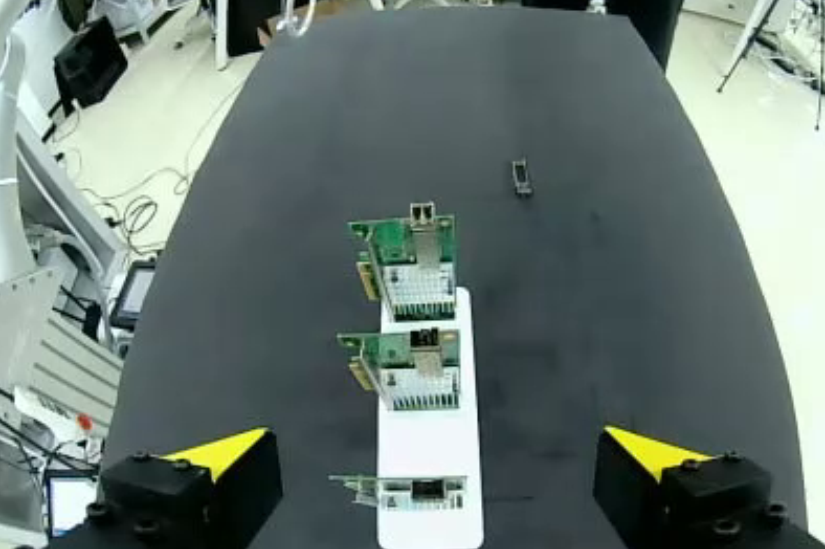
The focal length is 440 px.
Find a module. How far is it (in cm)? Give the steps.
Position in the image: (405, 265)
Edges: (359, 261), (455, 261)
Size in the image = 455 − 359 = 96 px
Physical size ≈ 6.5 cm
Distance = focal length × physical size / size in the image = 440 × 6.5 / 96 = 29.8 cm
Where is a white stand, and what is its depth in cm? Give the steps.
Position in the image: (424, 443)
Edges: (380, 420), (476, 420)
Size in the image = 476 − 380 = 96 px
Physical size ≈ 7.7 cm
Distance = focal length × physical size / size in the image = 440 × 7.7 / 96 = 35.3 cm
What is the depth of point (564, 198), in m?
0.461
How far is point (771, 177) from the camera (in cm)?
154.2
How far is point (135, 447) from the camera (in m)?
0.329
